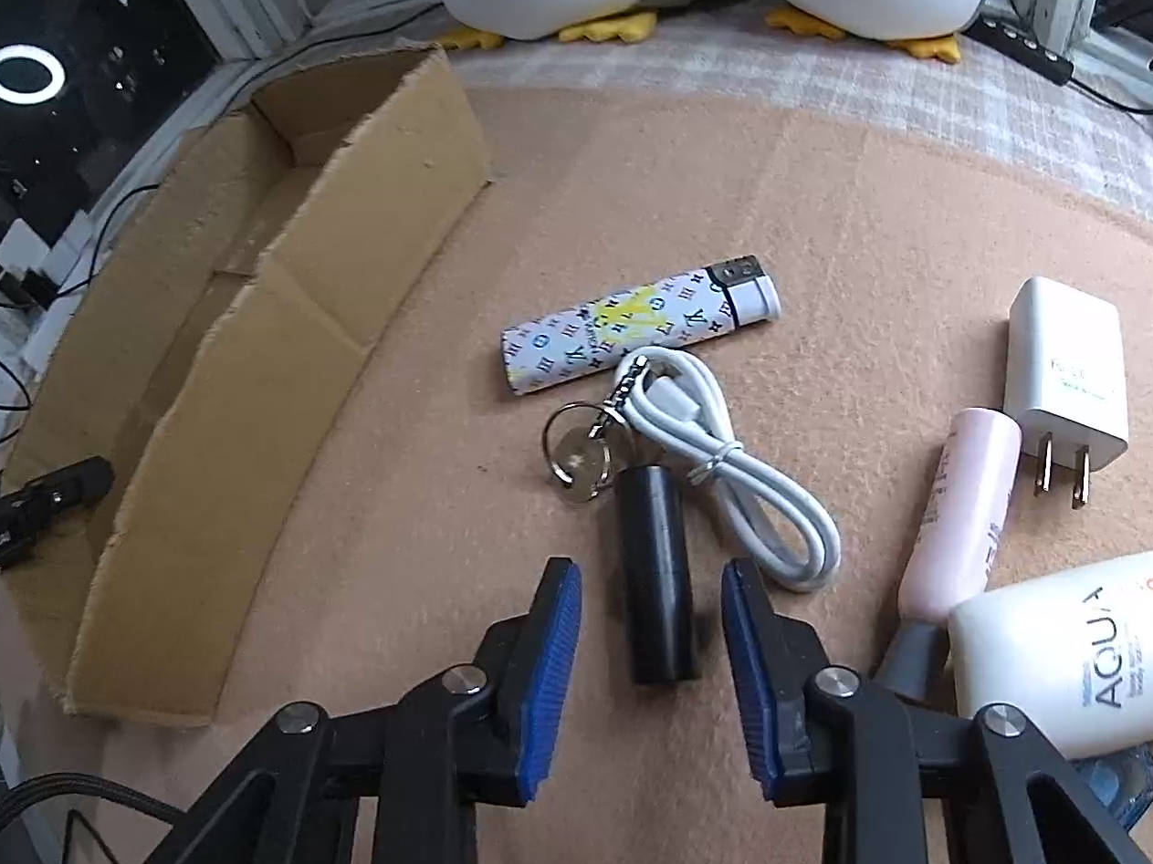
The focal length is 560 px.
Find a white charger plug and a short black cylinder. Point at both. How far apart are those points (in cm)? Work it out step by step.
White charger plug: pixel (1064, 348), depth ≈ 12.0 cm
Short black cylinder: pixel (648, 501), depth ≈ 13.2 cm
Difference in the image plane ≈ 11.8 cm
Depth difference = 13.2 - 12.0 = 1.2 cm
Total distance = sqrt(difference in the image plane^2 + depth difference^2) = sqrt(11.8^2 + 1.2^2) = 11.9 cm
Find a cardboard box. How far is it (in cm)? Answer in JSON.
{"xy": [213, 352], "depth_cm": 11.5}
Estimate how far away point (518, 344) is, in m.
0.16
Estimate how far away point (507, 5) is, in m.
0.24
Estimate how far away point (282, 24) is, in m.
0.40
